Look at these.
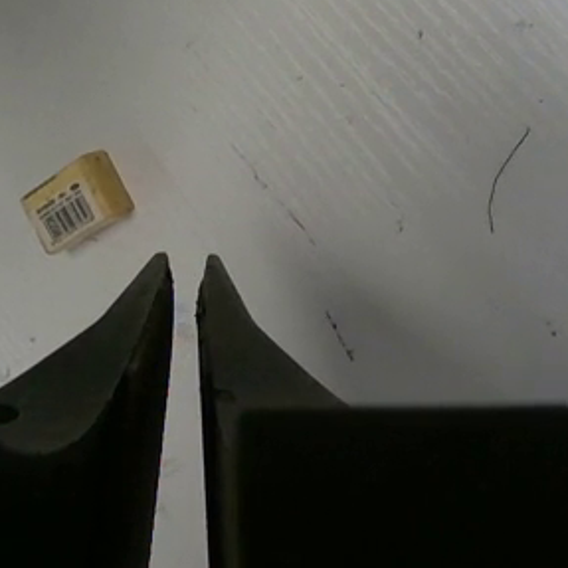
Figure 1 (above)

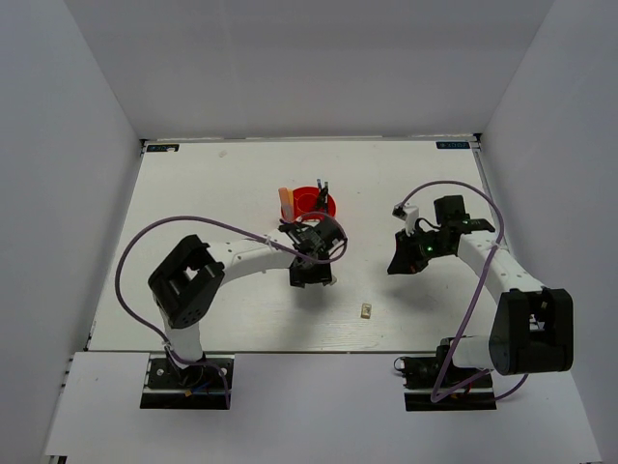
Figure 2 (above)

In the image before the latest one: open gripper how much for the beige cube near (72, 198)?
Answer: 2.3 cm
